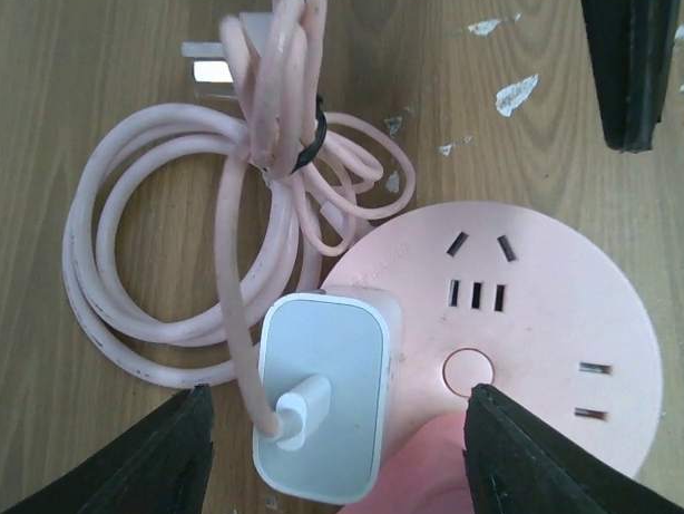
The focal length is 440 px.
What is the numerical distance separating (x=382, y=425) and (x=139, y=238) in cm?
13.6

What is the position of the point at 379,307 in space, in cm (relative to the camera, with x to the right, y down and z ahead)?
(0.8, 1.1, 9.4)

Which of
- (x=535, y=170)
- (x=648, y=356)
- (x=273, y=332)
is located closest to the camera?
(x=273, y=332)

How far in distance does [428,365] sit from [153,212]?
127mm

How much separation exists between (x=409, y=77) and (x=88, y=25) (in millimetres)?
151

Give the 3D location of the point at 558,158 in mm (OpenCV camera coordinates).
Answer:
(86, -39, 174)

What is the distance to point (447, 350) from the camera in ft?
0.41

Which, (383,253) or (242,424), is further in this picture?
(242,424)

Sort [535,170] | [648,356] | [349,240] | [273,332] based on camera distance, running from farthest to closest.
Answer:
[535,170] → [349,240] → [648,356] → [273,332]

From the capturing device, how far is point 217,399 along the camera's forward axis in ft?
0.54

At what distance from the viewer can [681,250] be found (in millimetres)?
164

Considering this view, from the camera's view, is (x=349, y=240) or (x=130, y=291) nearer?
(x=349, y=240)

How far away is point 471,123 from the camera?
0.587ft

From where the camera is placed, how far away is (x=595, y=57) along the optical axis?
0.240 feet

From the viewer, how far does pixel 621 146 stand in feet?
0.26

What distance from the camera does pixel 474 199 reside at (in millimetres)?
173

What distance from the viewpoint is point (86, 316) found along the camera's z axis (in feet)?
0.55

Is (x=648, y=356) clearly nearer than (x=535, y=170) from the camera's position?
Yes

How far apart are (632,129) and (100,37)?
219 mm

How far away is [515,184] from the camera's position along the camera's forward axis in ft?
0.57

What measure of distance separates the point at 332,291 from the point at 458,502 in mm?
58

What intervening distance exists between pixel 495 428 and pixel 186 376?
0.376 feet

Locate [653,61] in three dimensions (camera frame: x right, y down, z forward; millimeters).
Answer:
(48, -30, 67)
